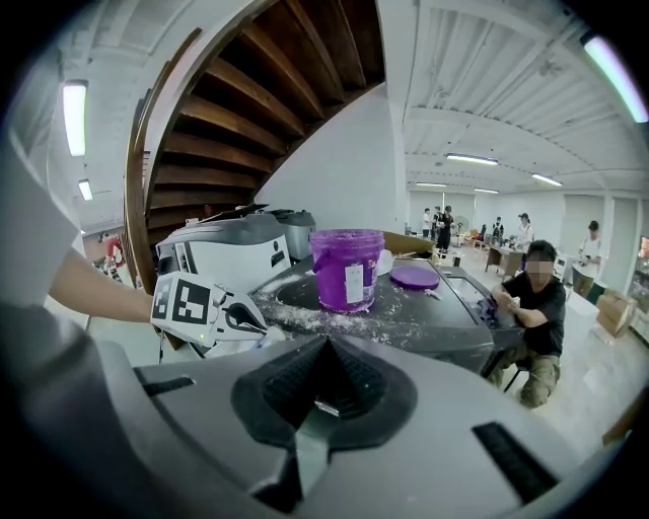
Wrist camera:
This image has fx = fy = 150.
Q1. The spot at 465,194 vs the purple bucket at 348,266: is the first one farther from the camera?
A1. yep

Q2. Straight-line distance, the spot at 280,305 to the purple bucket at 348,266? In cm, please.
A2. 19.7 centimetres

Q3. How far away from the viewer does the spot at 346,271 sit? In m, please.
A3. 0.290 metres

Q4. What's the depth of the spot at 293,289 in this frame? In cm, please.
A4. 44.5 centimetres

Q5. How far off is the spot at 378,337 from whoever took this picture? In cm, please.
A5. 24.6 centimetres

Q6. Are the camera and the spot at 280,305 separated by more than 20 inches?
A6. nope

